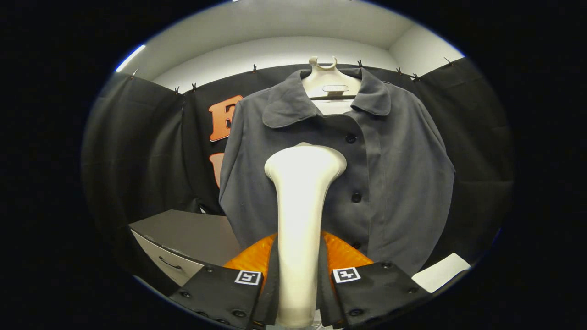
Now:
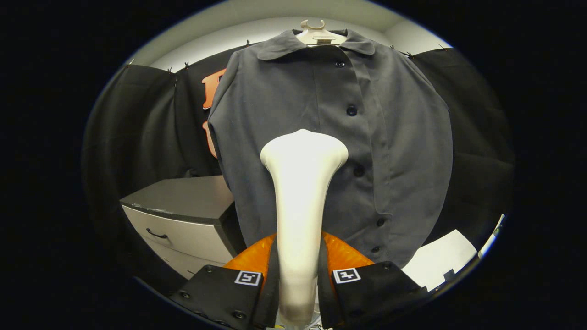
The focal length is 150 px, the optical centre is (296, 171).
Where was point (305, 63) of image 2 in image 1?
[314, 136]
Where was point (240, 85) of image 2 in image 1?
[246, 157]
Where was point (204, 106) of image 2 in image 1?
[212, 138]
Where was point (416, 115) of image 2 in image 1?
[420, 185]
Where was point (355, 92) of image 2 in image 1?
[363, 175]
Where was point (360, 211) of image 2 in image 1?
hidden
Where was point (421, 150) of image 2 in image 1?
[418, 219]
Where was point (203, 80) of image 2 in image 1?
[210, 109]
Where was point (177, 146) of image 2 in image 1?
[183, 174]
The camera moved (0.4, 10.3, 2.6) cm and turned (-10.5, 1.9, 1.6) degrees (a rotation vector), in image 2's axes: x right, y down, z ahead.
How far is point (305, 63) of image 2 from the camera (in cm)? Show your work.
Match in image 1: (314, 136)
Lens distortion: too large to triangulate
Depth: about 18.9 cm
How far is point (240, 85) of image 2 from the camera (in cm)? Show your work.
Match in image 1: (246, 157)
Lens distortion: too large to triangulate
Depth: about 20.6 cm
